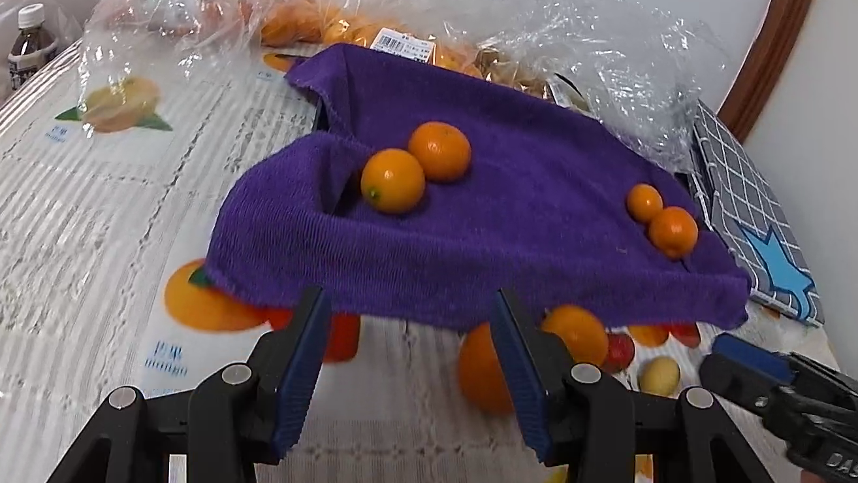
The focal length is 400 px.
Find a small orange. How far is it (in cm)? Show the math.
Position in the image: (441, 146)
Endpoints: (424, 123), (459, 177)
Size in pixels = √((459 - 424)² + (177 - 123)²) = 64 px
Physical size ≈ 4.0 cm
Depth = focal length · physical size / size in pixels = 400 · 4.0 / 64 = 25.0 cm
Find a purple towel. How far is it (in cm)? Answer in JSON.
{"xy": [539, 223], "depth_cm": 25.9}
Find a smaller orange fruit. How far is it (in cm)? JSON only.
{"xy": [672, 231], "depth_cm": 26.1}
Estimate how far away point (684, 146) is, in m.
0.371
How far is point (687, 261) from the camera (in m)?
0.279
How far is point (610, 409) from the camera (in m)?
0.063
